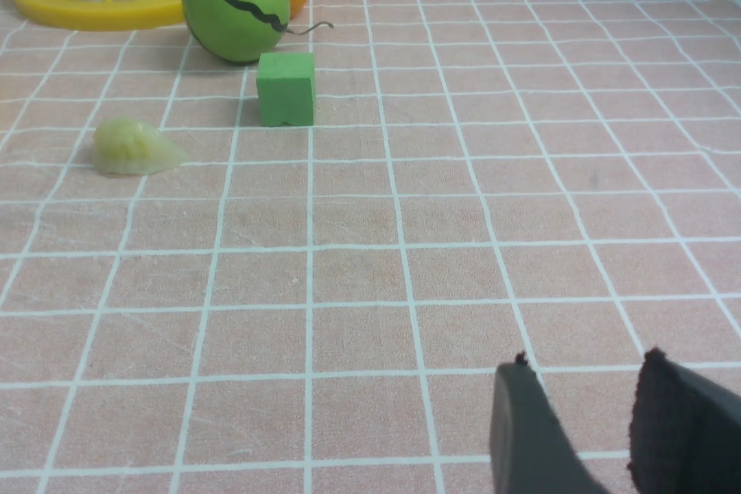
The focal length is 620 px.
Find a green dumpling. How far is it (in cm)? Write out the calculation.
Position in the image: (132, 148)
Endpoints: (92, 145), (180, 148)
Apparent size = sqrt((180 - 92)**2 + (148 - 145)**2) = 88 px
True size ~ 5.1 cm
Depth = focal length * true size / apparent size = 620 * 5.1 / 88 = 35.9 cm
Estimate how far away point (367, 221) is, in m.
0.35
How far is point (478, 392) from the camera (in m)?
0.26
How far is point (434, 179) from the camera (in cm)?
37.6
